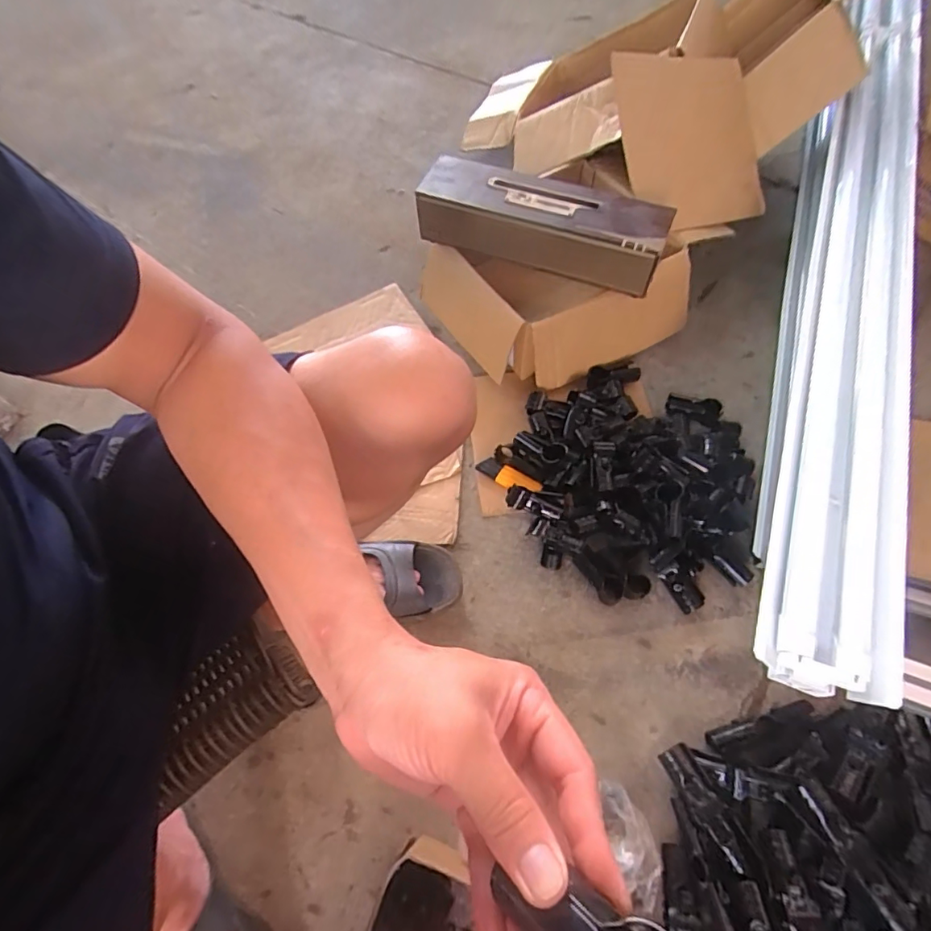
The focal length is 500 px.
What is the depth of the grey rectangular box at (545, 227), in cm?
77.0
